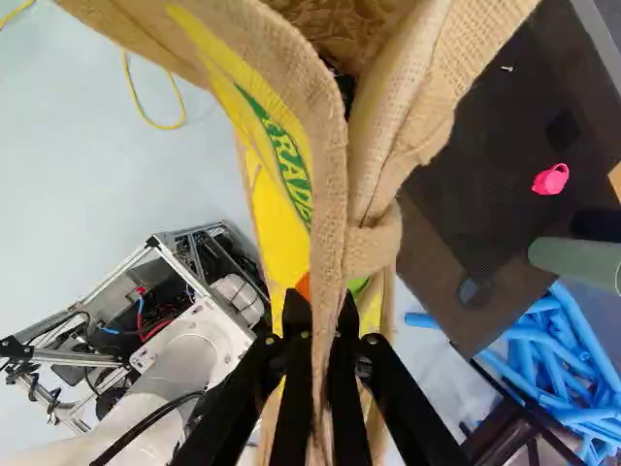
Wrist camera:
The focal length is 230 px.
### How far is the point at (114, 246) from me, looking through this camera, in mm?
about 1036mm

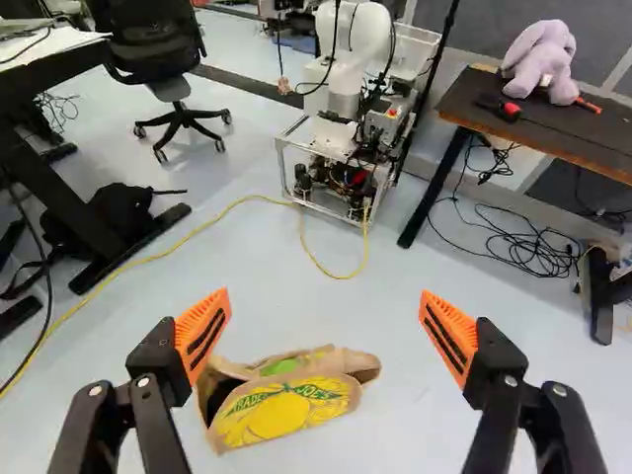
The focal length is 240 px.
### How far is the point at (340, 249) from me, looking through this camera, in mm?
about 1170mm

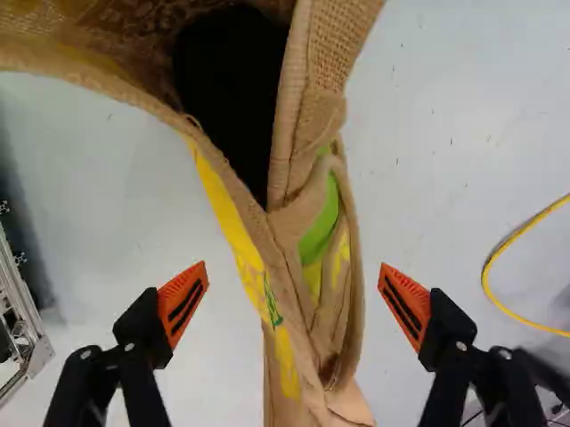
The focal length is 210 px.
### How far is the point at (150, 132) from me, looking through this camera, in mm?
about 331mm

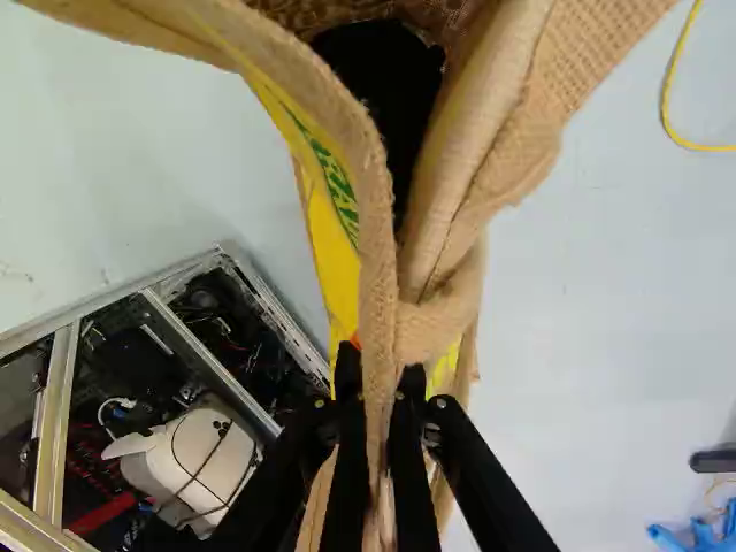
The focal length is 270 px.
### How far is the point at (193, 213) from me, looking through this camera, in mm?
about 644mm

